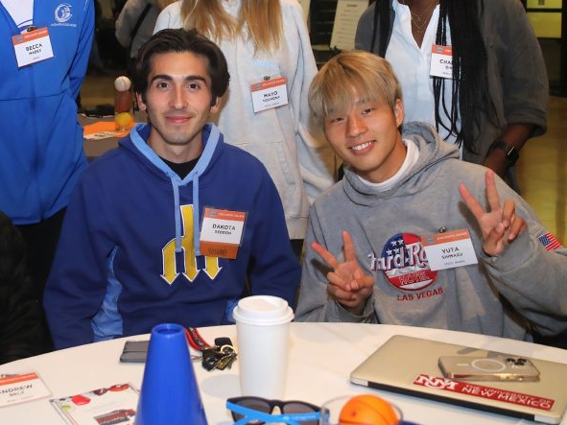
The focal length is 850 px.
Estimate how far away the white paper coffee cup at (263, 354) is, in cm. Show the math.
Edge pixels: (266, 295), (253, 396)
Physical span ≈ 16.2 cm
Span in the image = sqrt((266 - 253)^2 + (396 - 295)^2) = 102 px
Distance from the camera = focal length * physical span / span in the image = 850 * 16.2 / 102 = 135.0 cm
